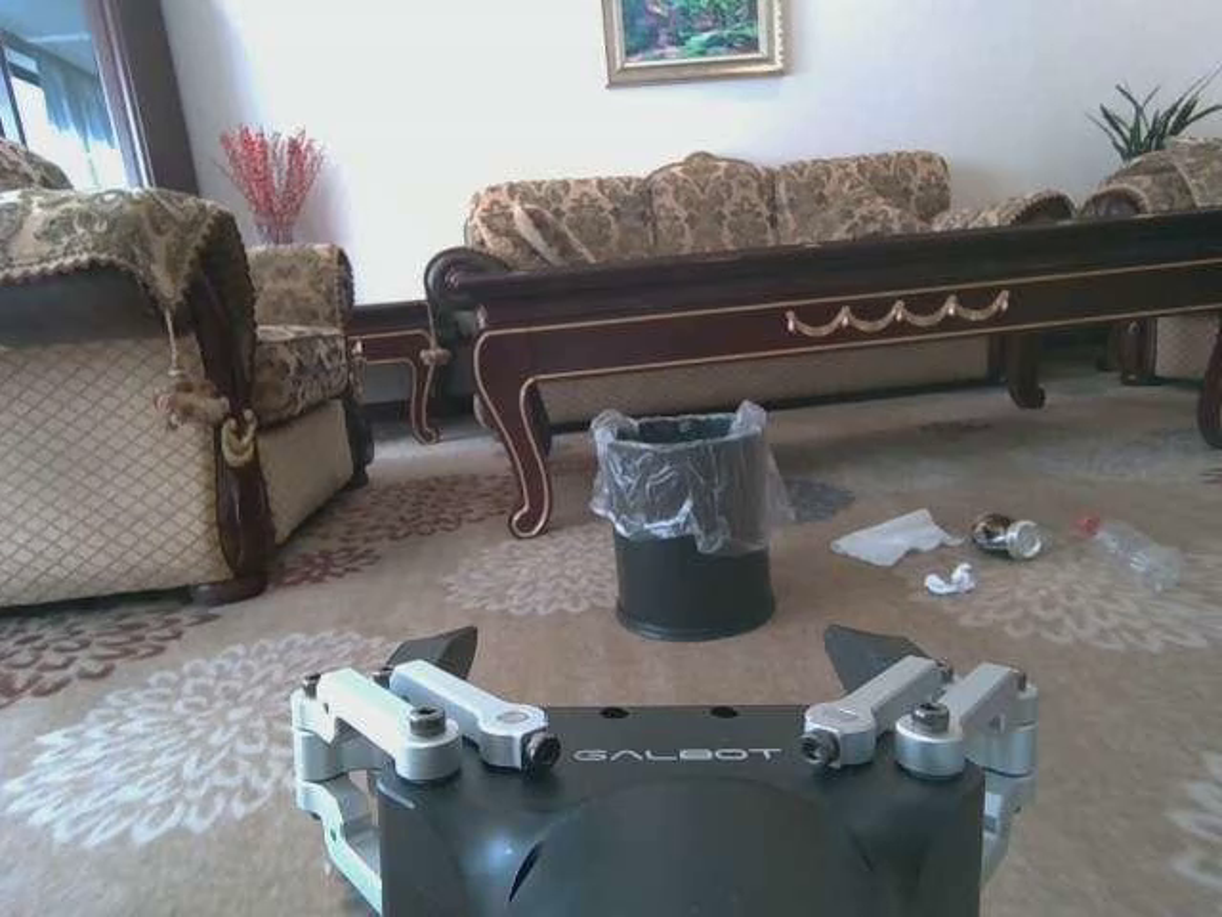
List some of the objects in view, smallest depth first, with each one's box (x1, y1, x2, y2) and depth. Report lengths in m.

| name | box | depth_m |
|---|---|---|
| white plastic bag | [590, 401, 794, 554] | 0.943 |
| black trash can | [592, 405, 789, 642] | 0.945 |
| clear plastic bottle | [1079, 516, 1184, 592] | 0.971 |
| crumpled white tissue | [924, 564, 978, 596] | 1.054 |
| patterned sofa | [0, 141, 372, 606] | 1.076 |
| metal drink can | [972, 514, 1044, 560] | 1.150 |
| crumpled white tissue | [831, 508, 962, 567] | 1.233 |
| dark wooden coffee table | [428, 210, 1222, 537] | 1.496 |
| patterned sofa | [1081, 139, 1222, 380] | 2.313 |
| wooden side table | [349, 300, 451, 445] | 2.628 |
| patterned sofa | [466, 151, 1073, 424] | 3.147 |
| red decorative plant | [221, 126, 325, 245] | 3.152 |
| framed painting | [603, 0, 785, 86] | 3.271 |
| green potted plant | [1090, 71, 1222, 162] | 3.314 |

